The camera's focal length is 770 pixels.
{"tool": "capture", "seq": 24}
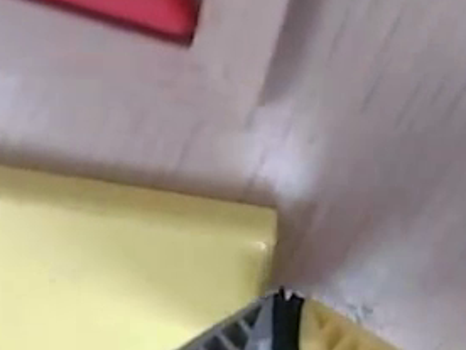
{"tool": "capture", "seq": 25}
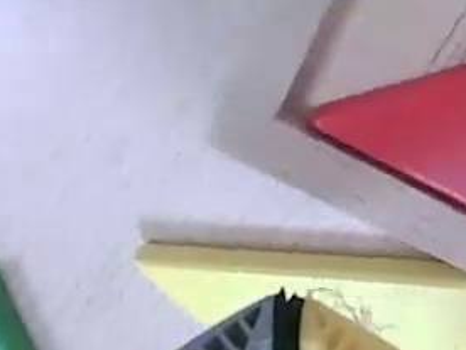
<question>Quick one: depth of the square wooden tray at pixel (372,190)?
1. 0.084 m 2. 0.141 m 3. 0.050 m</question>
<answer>2</answer>
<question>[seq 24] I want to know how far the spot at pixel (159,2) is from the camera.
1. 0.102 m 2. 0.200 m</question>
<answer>1</answer>
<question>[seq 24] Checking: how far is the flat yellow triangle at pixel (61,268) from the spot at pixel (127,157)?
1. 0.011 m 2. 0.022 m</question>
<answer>2</answer>
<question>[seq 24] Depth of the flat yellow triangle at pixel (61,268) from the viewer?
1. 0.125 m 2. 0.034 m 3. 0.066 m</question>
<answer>1</answer>
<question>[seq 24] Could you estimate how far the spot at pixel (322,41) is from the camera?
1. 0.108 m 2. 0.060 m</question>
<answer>1</answer>
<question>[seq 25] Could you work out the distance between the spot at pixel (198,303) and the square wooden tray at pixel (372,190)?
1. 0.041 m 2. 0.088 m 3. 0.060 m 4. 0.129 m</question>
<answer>1</answer>
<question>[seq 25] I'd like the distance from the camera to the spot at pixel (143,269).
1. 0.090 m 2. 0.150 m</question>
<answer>2</answer>
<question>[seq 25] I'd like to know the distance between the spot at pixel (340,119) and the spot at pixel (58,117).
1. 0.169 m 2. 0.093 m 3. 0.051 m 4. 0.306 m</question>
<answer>3</answer>
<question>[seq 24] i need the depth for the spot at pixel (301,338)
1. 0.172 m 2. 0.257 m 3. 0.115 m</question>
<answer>3</answer>
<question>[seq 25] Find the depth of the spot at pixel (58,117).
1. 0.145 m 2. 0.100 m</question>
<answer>1</answer>
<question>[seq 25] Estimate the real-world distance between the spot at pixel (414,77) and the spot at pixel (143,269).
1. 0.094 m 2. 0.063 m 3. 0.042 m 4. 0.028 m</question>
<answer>2</answer>
